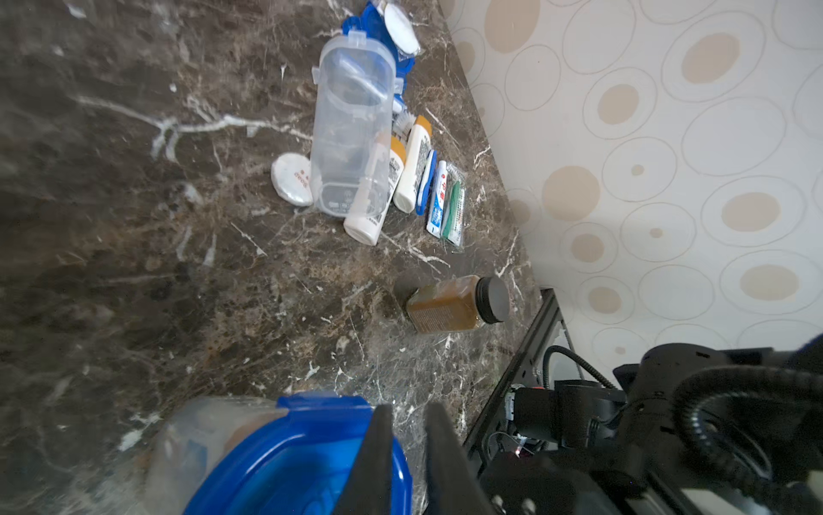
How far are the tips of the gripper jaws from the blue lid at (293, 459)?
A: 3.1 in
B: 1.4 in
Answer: B
